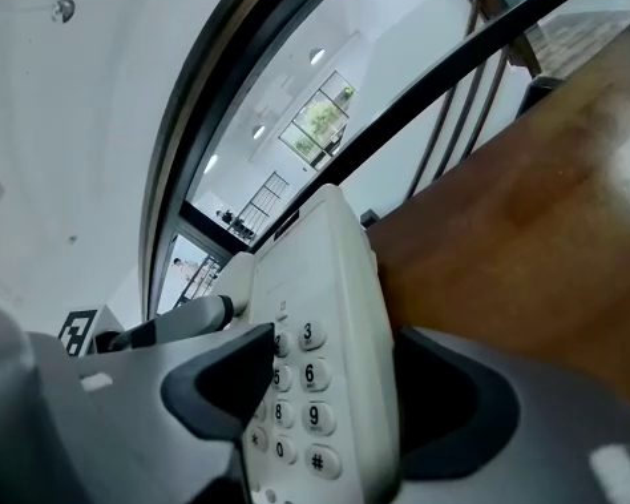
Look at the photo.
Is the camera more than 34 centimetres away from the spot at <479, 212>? No
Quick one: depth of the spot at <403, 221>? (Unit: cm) 24 centimetres
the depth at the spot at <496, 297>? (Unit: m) 0.10 metres
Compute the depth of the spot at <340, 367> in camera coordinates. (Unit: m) 0.07 metres
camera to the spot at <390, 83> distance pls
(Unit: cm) 126 centimetres
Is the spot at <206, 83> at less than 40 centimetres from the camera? Yes
